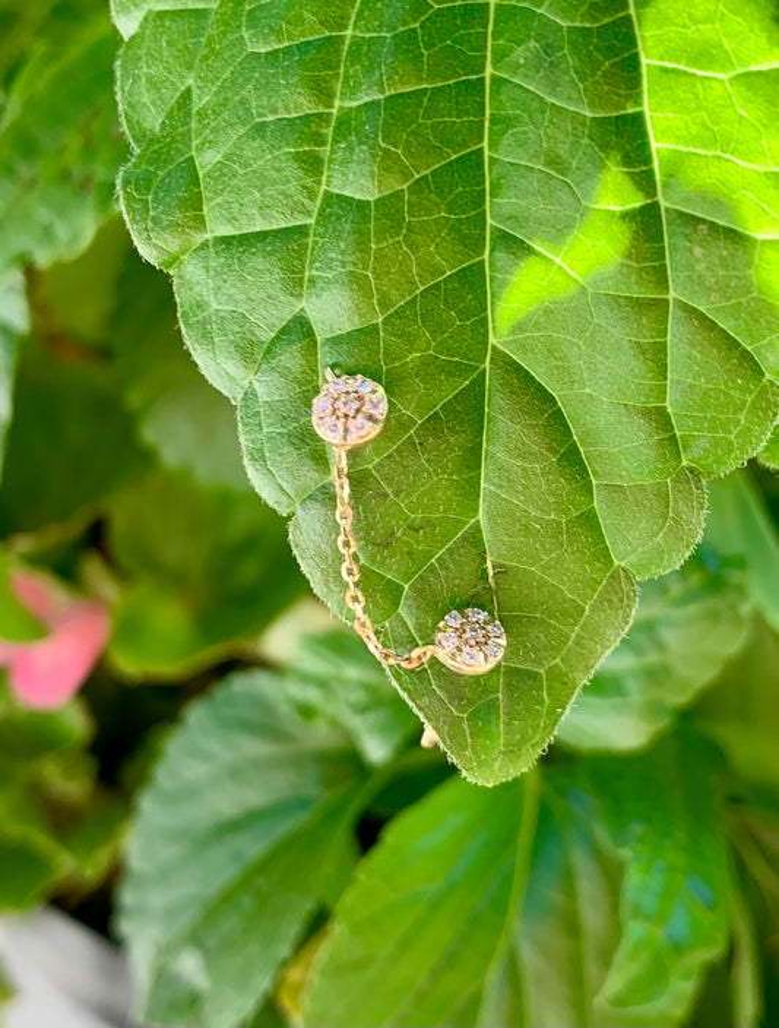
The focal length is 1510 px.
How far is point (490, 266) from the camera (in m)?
0.09
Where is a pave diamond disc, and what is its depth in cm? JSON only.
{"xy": [350, 411], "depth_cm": 9.0}
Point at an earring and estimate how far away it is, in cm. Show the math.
Pixel: (350, 430)
Opposite edges: (326, 372), (452, 670)
Size in pixels = √((452 - 326)² + (670 - 372)²) = 324 px
Actual size ≈ 2.0 cm
Depth = focal length × actual size / size in pixels = 1510 × 2.0 / 324 = 9.3 cm
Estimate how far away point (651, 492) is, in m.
0.09
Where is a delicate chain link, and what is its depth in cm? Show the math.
Pixel: (354, 578)
Opposite edges: (336, 446), (392, 666)
Size in pixels = √((392 - 336)² + (666 - 446)²) = 227 px
Actual size ≈ 1.4 cm
Depth = focal length × actual size / size in pixels = 1510 × 1.4 / 227 = 9.3 cm
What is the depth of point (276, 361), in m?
0.10
